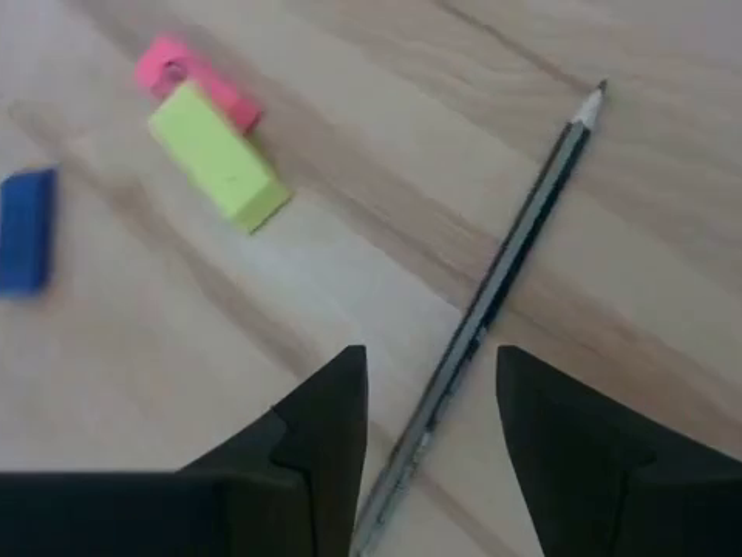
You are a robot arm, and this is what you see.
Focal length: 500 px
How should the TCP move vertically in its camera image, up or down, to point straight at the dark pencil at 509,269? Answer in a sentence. It's up.
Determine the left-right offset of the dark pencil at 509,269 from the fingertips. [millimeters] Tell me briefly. Around 22mm to the right.
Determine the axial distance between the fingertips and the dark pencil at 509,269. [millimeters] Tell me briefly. 32mm or so.
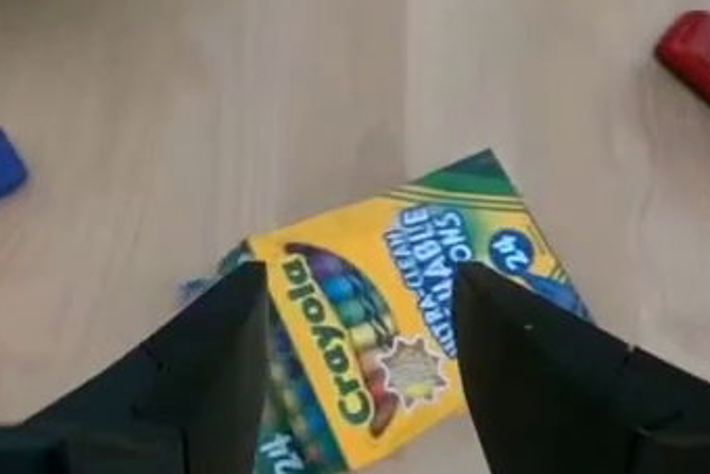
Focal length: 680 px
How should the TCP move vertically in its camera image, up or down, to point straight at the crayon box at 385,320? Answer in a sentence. It's down.
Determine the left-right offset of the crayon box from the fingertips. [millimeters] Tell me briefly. Around 16mm to the right.
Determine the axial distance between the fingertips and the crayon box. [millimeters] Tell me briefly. 79mm or so.
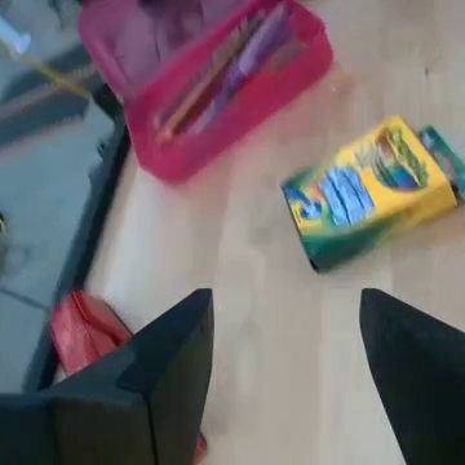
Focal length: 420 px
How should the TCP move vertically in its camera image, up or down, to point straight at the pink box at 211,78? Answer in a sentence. It's up.
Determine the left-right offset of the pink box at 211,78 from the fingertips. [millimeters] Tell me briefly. Around 55mm to the left.
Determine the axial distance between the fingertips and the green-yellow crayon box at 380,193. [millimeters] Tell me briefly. 158mm or so.
